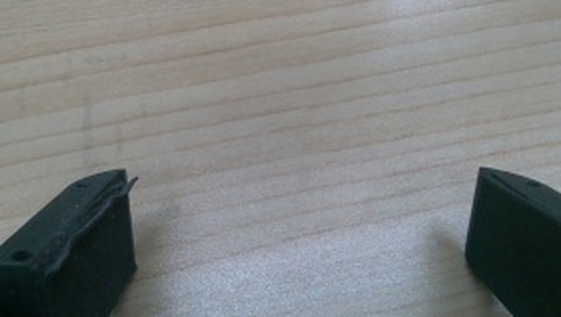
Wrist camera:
- Guess how far the spot at (86,120) is from the lens. Report lengths in centimeters. Roughly is fine.
- 12 centimeters
- camera to the spot at (476,94) distance pls
Report lengths in centimeters. Roughly is fine.
- 14 centimeters
- Of the two, the spot at (226,250) and the spot at (470,42), which is closest to the camera?
- the spot at (226,250)
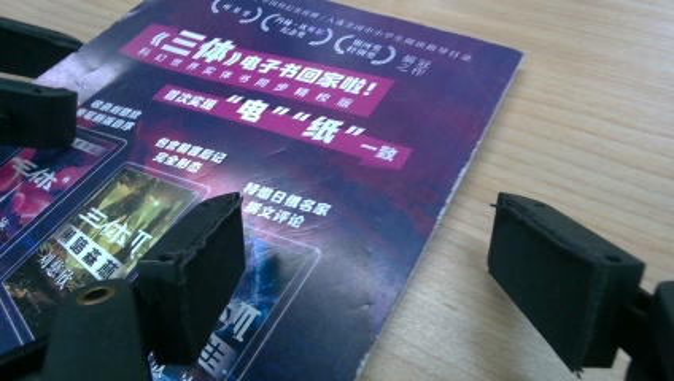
- Guess how far the spot at (121,262) is from the lens. Report lengths in centimeters. Roughly is fine.
- 11 centimeters
- camera to the spot at (623,180) distance pls
Report lengths in centimeters. Roughly is fine.
- 12 centimeters
- Of the two, the spot at (334,302) and the spot at (547,172), which is closest to the camera?
- the spot at (334,302)
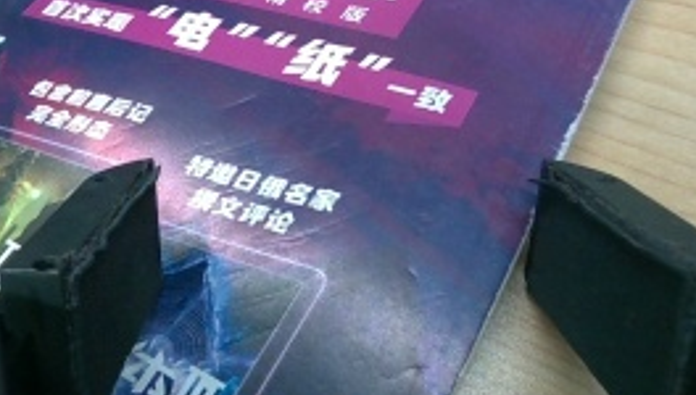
- Guess how far the spot at (489,14) is from the lens. Report lengths in centimeters. Roughly is fine.
- 13 centimeters
- camera to the spot at (172,225) distance pls
Report lengths in centimeters. Roughly is fine.
- 11 centimeters
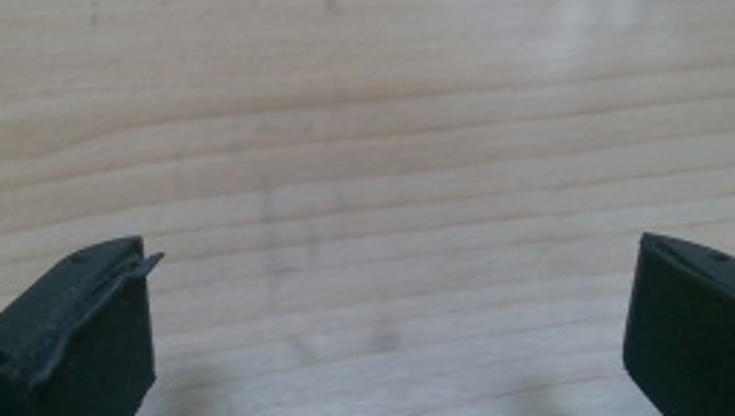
- Guess how far the spot at (196,193) is from the lens. Report lengths in centimeters. Roughly is fine.
- 14 centimeters
- camera to the spot at (53,173) distance pls
Report lengths in centimeters. Roughly is fine.
- 14 centimeters
